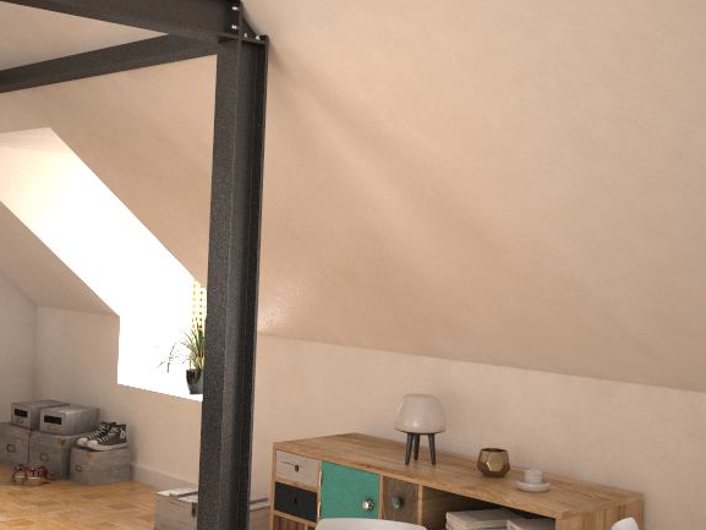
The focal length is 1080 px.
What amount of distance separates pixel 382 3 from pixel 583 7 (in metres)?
0.72

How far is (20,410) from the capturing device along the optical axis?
26.0 ft

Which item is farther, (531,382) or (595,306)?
(531,382)

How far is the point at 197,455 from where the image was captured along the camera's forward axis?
6.96 m

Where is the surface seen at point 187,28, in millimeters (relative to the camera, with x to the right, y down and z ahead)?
(-574, -821, 3737)

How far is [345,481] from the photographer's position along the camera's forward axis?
16.6 ft

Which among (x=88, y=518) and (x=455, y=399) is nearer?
(x=455, y=399)

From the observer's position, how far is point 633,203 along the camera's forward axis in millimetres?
3646

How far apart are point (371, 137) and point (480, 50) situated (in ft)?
2.73

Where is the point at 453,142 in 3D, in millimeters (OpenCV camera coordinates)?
(364, -444, 3905)

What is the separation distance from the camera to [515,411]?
5097 mm

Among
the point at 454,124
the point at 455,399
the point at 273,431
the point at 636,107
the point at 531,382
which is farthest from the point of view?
the point at 273,431

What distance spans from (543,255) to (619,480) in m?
1.15

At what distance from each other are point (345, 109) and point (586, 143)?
1.00 m

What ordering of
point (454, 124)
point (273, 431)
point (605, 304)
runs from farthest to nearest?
1. point (273, 431)
2. point (605, 304)
3. point (454, 124)

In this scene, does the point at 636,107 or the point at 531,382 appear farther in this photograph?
the point at 531,382

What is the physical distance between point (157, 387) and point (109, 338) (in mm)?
562

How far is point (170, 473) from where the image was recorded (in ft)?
23.5

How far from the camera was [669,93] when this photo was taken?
3139 mm

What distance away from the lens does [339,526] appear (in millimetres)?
3027

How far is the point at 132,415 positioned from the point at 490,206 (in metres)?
4.17

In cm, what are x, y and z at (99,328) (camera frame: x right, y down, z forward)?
(-182, 45, 789)

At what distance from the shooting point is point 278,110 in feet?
14.3
